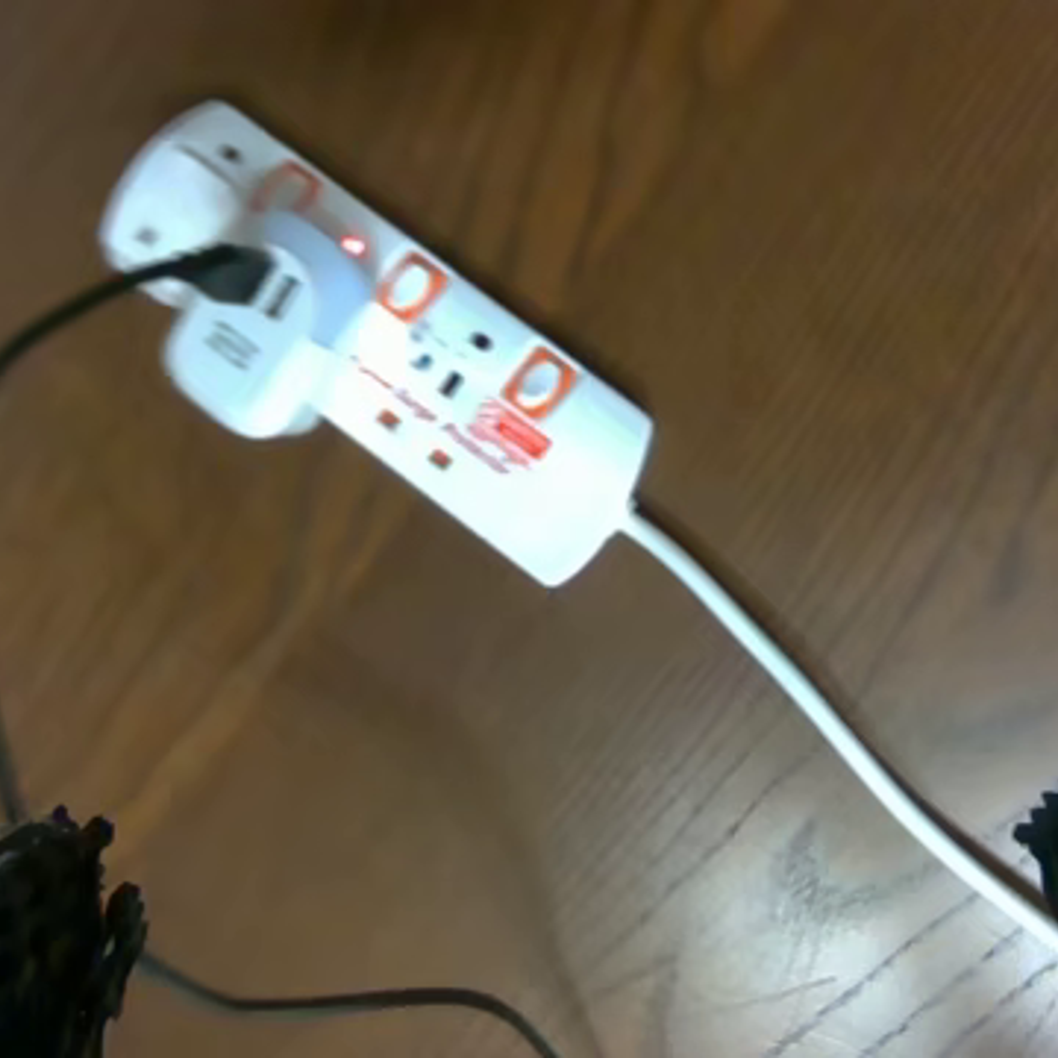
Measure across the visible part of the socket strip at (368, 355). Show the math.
True size ≈ 6.7 cm
Opposite edges: (323, 417), (440, 258)
Size in the image = √((440 - 323)² + (417 - 258)²) = 197 px
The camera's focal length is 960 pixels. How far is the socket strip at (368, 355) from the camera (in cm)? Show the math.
Distance = focal length × true size / size in the image = 960 × 6.7 / 197 = 32.6 cm
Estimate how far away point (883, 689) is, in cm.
32.7
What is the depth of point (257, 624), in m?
0.37
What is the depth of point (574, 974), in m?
0.36
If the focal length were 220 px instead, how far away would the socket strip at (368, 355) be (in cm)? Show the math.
Distance = focal length × true size / size in the image = 220 × 6.7 / 197 = 7.5 cm
